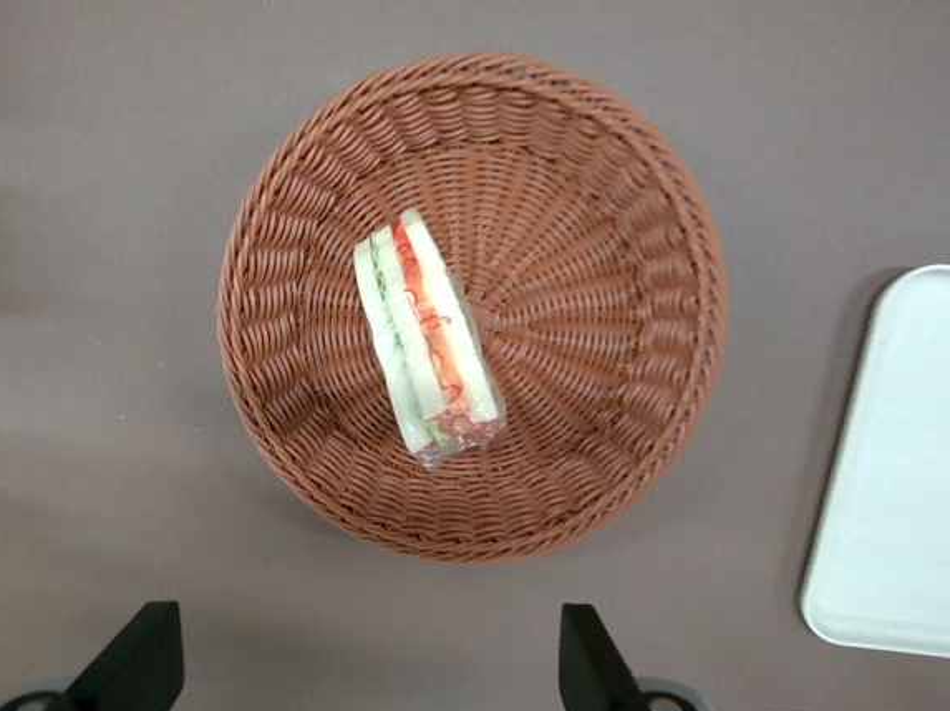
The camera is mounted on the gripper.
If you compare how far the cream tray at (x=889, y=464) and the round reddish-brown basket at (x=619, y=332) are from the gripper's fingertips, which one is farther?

the cream tray

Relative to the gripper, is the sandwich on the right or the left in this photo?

right

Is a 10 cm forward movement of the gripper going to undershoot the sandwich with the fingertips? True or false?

true

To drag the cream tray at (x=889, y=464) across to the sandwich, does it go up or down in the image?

up

